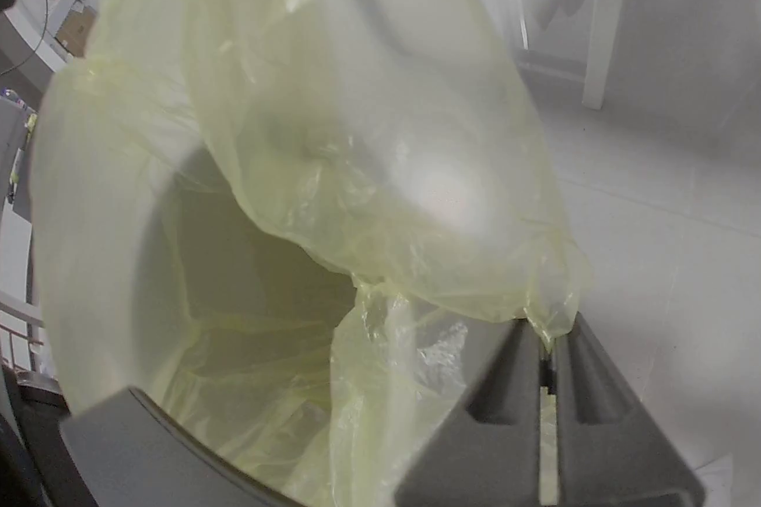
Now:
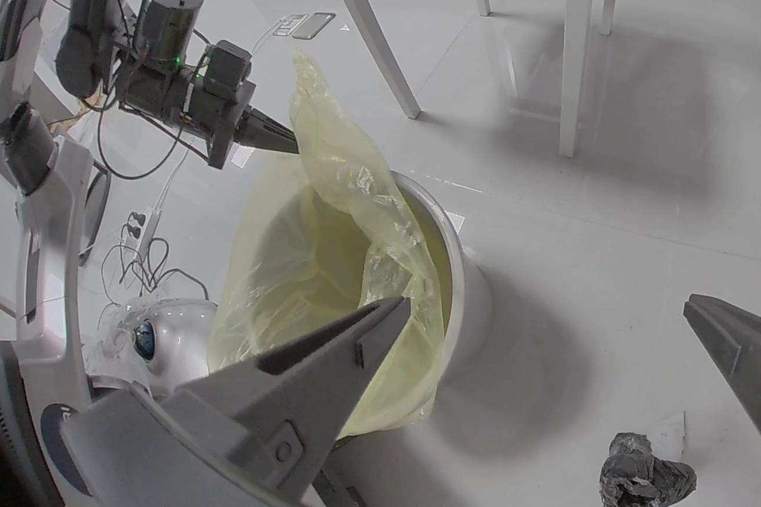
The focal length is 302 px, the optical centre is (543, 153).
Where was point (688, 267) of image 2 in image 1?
[750, 265]
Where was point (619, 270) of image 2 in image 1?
[661, 268]
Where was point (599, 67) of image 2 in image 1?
[631, 4]
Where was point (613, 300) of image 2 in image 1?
[653, 309]
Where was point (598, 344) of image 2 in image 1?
[629, 370]
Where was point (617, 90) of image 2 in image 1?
[655, 31]
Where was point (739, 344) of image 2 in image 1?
on the gripper
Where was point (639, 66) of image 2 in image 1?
[682, 7]
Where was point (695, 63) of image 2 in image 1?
[746, 10]
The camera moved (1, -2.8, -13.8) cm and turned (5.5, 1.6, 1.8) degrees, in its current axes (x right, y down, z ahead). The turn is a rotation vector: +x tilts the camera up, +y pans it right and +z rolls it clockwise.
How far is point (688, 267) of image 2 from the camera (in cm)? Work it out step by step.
Match in image 1: (750, 265)
Lens distortion: too large to triangulate
Depth by eye ≈ 42.8 cm
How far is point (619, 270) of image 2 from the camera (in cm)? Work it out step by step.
Match in image 1: (661, 268)
Lens distortion: too large to triangulate
Depth by eye ≈ 43.3 cm
